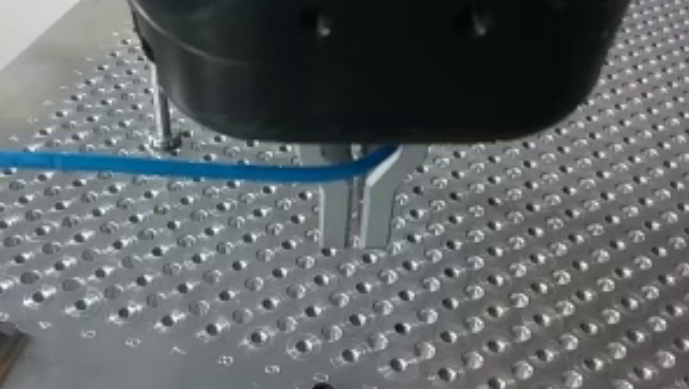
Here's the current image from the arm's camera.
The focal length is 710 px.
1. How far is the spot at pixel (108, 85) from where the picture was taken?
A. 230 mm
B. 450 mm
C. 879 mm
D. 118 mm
B. 450 mm
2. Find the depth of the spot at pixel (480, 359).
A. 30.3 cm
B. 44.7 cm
A. 30.3 cm
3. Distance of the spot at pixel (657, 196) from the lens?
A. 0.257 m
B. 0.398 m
B. 0.398 m
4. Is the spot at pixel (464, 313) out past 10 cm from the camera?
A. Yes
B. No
A. Yes
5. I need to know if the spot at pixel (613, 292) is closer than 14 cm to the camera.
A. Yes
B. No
B. No
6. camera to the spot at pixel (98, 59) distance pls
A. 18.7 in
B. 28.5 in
A. 18.7 in
